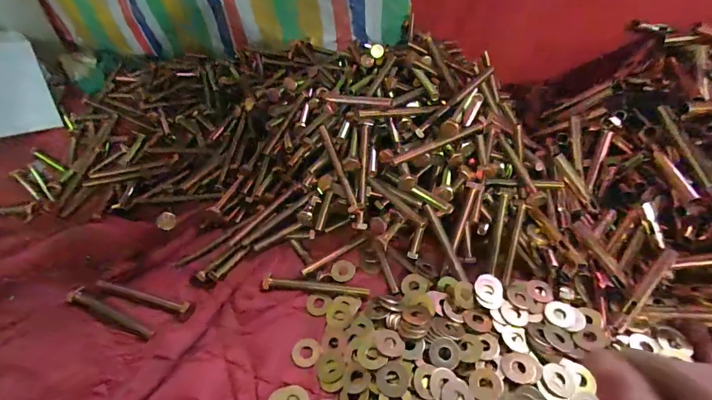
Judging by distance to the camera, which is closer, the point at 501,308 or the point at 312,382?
the point at 312,382

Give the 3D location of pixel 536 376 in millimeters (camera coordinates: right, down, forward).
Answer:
(141, 138, 281)

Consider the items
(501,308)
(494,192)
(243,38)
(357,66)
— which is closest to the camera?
(501,308)

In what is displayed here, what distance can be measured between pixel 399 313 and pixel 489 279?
0.307 ft

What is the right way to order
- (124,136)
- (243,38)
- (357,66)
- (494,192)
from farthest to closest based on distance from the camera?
(243,38), (124,136), (357,66), (494,192)

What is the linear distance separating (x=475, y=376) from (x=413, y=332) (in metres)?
0.056

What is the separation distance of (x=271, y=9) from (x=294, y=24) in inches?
1.54

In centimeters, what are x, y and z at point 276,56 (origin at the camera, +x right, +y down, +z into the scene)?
(-13.2, -23.7, 59.5)

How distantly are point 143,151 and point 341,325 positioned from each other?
15.16 inches

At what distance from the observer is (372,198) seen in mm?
385

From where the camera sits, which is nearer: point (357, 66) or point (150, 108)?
point (357, 66)

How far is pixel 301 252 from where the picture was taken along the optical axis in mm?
385

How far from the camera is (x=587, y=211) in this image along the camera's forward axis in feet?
1.190

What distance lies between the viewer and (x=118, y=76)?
61.1 cm

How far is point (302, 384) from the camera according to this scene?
0.948 ft

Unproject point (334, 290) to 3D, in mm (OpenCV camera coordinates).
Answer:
(-21, 87, 348)

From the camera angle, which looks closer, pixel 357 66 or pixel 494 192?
pixel 494 192

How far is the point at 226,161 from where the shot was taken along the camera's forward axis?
48.1 centimetres

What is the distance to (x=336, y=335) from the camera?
0.318 metres

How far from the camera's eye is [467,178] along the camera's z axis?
0.343m

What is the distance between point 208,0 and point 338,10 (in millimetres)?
227

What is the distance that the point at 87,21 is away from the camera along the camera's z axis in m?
0.736

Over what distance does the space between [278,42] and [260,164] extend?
256mm
